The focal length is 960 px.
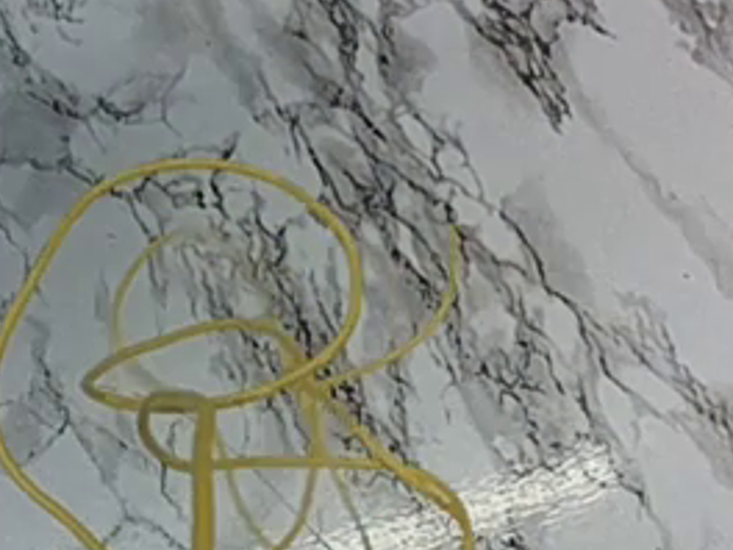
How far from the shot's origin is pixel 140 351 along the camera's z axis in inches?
13.35

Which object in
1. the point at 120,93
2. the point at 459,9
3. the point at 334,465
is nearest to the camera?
the point at 334,465

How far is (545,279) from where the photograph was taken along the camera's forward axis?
0.366 meters

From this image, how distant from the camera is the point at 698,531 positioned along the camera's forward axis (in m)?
0.340

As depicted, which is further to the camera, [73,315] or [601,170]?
[601,170]

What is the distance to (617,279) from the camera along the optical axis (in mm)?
369

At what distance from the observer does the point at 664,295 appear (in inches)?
14.55

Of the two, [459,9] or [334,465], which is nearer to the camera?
[334,465]

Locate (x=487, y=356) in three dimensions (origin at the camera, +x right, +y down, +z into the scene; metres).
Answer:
(0.045, 0.030, 0.353)

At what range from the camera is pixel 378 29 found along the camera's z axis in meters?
0.395

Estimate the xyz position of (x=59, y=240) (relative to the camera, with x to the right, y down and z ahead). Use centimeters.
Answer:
(-11.6, -1.3, 35.0)

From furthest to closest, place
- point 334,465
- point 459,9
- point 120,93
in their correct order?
point 459,9, point 120,93, point 334,465

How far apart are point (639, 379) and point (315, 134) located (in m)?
0.158

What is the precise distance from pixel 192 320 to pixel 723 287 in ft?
0.691

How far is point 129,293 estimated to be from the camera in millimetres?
346

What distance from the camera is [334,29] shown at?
39.3 centimetres

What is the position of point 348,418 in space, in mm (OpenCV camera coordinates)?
(-6, 51, 340)

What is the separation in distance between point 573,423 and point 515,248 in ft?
0.230

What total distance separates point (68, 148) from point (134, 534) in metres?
0.153

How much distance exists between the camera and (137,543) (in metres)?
0.317

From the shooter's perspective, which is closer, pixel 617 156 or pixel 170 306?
pixel 170 306

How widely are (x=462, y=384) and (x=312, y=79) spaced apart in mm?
136

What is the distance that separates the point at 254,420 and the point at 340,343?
0.042 meters
